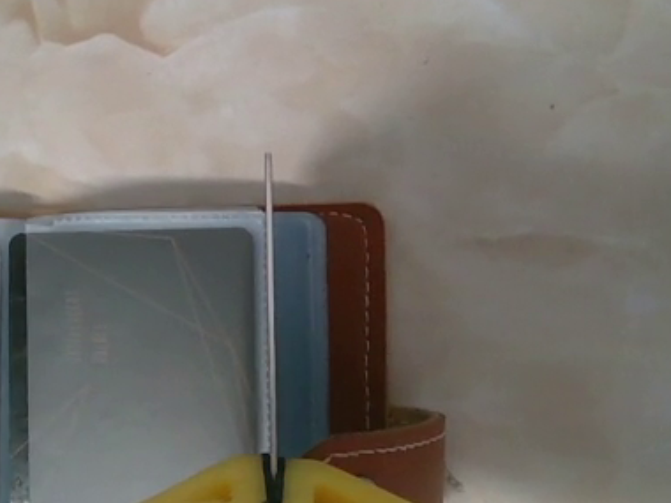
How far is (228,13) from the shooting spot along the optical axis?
0.500 ft

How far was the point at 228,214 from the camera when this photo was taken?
0.136 meters

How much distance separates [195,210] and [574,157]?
0.245 ft

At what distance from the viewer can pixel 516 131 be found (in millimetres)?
139

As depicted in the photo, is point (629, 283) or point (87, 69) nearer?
point (629, 283)

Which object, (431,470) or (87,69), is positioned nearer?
(431,470)

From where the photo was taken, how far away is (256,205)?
14.9 centimetres

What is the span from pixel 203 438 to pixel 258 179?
5.5 cm

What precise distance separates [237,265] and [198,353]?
19mm

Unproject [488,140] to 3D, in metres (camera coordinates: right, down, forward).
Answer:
(0.030, -0.022, 0.140)

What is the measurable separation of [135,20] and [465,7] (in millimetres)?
74

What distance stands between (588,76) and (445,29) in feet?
0.096

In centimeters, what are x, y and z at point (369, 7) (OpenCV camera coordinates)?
(0.7, -5.1, 14.6)

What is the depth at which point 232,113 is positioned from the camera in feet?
0.496

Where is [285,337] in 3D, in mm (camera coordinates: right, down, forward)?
(-10, 16, 133)

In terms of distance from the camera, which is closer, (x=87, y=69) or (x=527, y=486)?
(x=527, y=486)

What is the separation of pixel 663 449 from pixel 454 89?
0.256ft

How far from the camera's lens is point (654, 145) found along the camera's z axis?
0.440 feet

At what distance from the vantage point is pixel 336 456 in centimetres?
11.3

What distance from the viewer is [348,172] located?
145 mm

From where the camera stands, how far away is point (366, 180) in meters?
0.145
